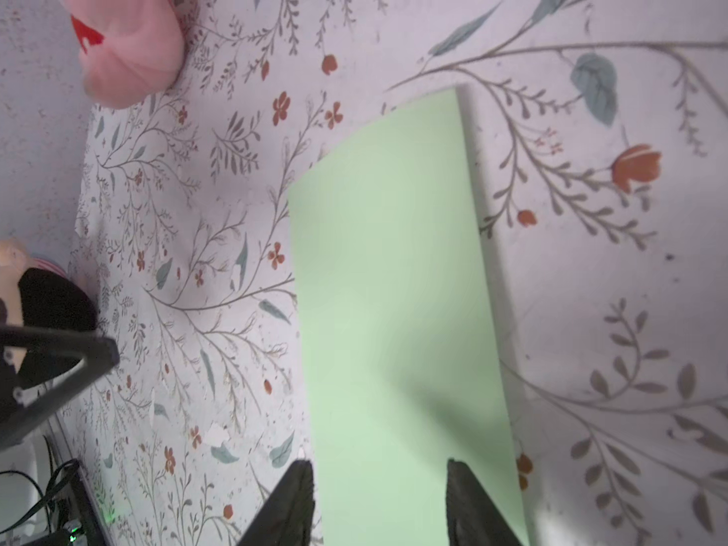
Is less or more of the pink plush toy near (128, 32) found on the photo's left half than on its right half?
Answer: more
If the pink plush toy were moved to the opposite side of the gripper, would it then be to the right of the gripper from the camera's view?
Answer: yes
